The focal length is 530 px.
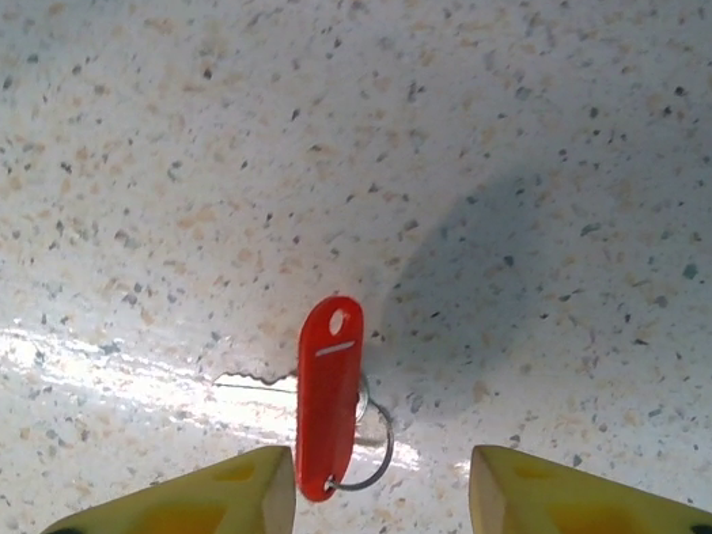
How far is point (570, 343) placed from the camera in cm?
13.4

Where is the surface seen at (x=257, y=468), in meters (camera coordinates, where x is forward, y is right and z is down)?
(0.081, -0.015, 0.031)

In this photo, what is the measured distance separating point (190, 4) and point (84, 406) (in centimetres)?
10.2

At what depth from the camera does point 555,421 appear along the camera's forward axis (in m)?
0.14

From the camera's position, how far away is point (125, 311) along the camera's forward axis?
0.438ft

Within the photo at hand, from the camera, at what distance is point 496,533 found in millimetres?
75

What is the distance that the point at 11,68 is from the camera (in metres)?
0.12

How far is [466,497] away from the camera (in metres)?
0.14

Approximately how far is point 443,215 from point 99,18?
0.09 m

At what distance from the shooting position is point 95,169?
12.8 centimetres

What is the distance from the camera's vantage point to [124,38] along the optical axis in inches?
4.84

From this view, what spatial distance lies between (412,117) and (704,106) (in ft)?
0.23

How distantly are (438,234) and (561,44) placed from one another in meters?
0.05

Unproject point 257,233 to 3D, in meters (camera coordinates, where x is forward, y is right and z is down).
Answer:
(0.130, -0.024, -0.008)

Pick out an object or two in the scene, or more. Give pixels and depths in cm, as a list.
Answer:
- keys (329, 400): 12.0 cm
